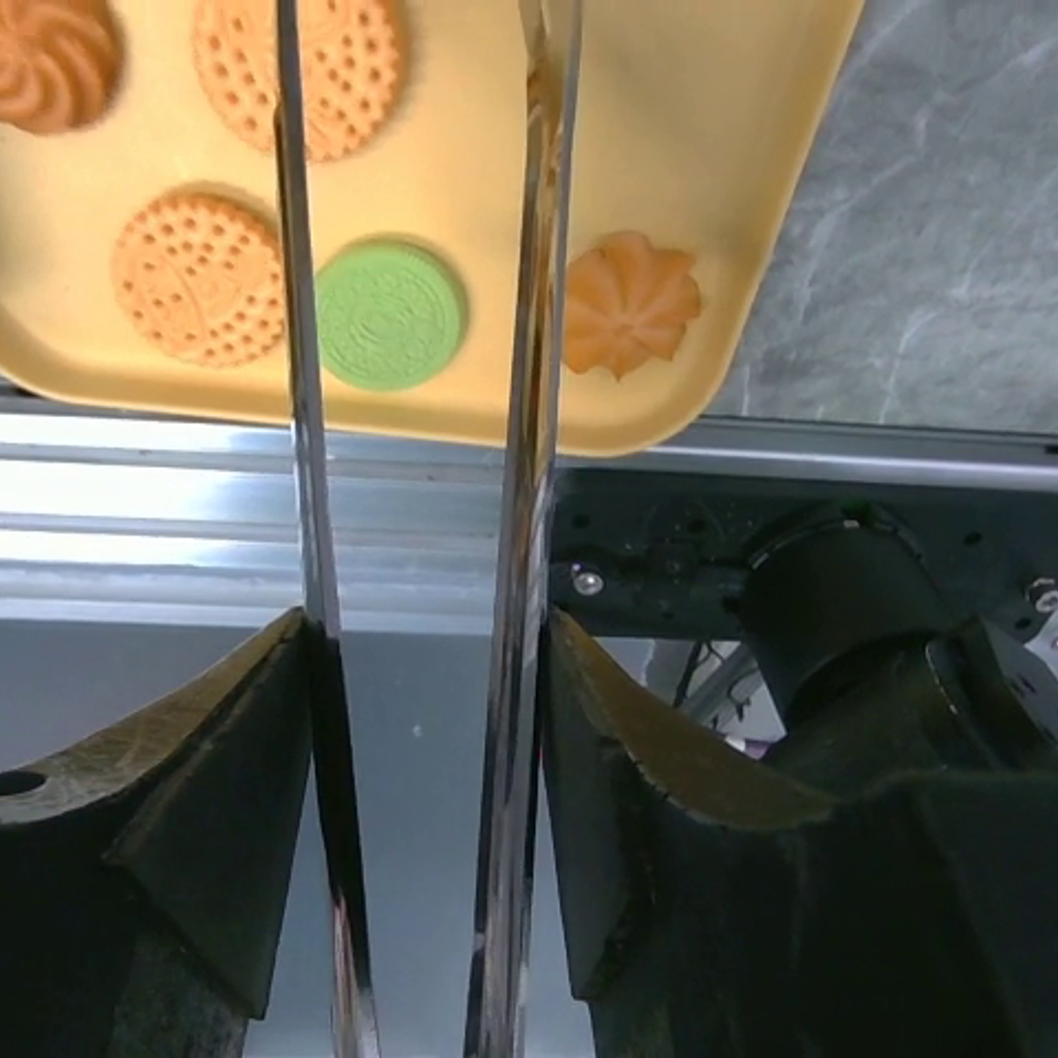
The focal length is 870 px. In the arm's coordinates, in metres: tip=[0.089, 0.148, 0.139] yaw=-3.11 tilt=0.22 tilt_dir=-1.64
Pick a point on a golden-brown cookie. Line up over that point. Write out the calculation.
Golden-brown cookie: pixel (31, 65)
Spot straight below the gripper: (433, 325)
Error right in the image ≈ -0.090 m
Error up in the image ≈ 0.070 m
Image right, in the arm's axes = (cos(yaw), sin(yaw)) = (cos(-3.11), sin(-3.11)) = (-1.000, -0.032)
Image up, in the arm's axes = (-sin(yaw), cos(yaw)) = (0.032, -1.000)
Move = error right * image right + error up * image up = -0.090 * (-1.000, -0.032) + 0.070 * (0.032, -1.000) = (0.092, -0.067) m
New position = tip + move = (0.089, 0.148) + (0.092, -0.067) = (0.181, 0.081) m
Length of the move = sqrt(0.092^2 + (-0.067)^2) = 0.114 m
Lined up before moving (within 0.02 m)? 0.114 >= 0.02, so no
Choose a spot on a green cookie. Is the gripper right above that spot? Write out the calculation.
Green cookie: pixel (389, 296)
Spot straight below the gripper: (433, 325)
Error right in the image ≈ -0.012 m
Error up in the image ≈ 0.009 m
Image right, in the arm's axes = (cos(yaw), sin(yaw)) = (cos(-3.11), sin(-3.11)) = (-1.000, -0.032)
Image up, in the arm's axes = (-sin(yaw), cos(yaw)) = (0.032, -1.000)
Move = error right * image right + error up * image up = -0.012 * (-1.000, -0.032) + 0.009 * (0.032, -1.000) = (0.012, -0.009) m
New position = tip + move = (0.089, 0.148) + (0.012, -0.009) = (0.101, 0.139) m
Length of the move = sqrt(0.012^2 + (-0.009)^2) = 0.015 m
Lined up (within 0.02 m)? 0.015 < 0.02, so yes
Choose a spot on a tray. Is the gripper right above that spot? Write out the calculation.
Tray: pixel (702, 98)
Spot straight below the gripper: (433, 325)
Error right in the image ≈ 0.069 m
Error up in the image ≈ 0.058 m
Image right, in the arm's axes = (cos(yaw), sin(yaw)) = (cos(-3.11), sin(-3.11)) = (-1.000, -0.032)
Image up, in the arm's axes = (-sin(yaw), cos(yaw)) = (0.032, -1.000)
Move = error right * image right + error up * image up = 0.069 * (-1.000, -0.032) + 0.058 * (0.032, -1.000) = (-0.067, -0.060) m
New position = tip + move = (0.089, 0.148) + (-0.067, -0.060) = (0.022, 0.088) m
Length of the move = sqrt((-0.067)^2 + (-0.060)^2) = 0.090 m
Lined up (within 0.02 m)? 0.090 >= 0.02, so no
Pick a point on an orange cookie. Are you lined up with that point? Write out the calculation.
Orange cookie: pixel (199, 265)
Spot straight below the gripper: (433, 325)
Error right in the image ≈ -0.061 m
Error up in the image ≈ 0.020 m
Image right, in the arm's axes = (cos(yaw), sin(yaw)) = (cos(-3.11), sin(-3.11)) = (-1.000, -0.032)
Image up, in the arm's axes = (-sin(yaw), cos(yaw)) = (0.032, -1.000)
Move = error right * image right + error up * image up = -0.061 * (-1.000, -0.032) + 0.020 * (0.032, -1.000) = (0.062, -0.018) m
New position = tip + move = (0.089, 0.148) + (0.062, -0.018) = (0.151, 0.130) m
Length of the move = sqrt(0.062^2 + (-0.018)^2) = 0.065 m
Lined up (within 0.02 m)? 0.065 >= 0.02, so no
